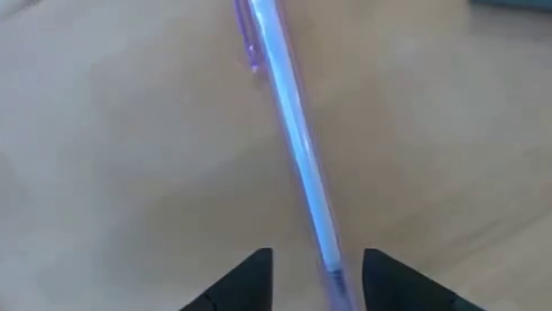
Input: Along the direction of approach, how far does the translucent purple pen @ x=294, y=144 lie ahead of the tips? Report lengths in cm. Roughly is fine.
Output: approx. 2 centimetres
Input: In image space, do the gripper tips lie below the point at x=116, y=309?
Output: no
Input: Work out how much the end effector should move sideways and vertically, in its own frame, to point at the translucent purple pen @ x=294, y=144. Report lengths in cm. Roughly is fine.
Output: left by 1 centimetre and up by 3 centimetres
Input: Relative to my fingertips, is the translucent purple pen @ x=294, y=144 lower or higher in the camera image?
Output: higher
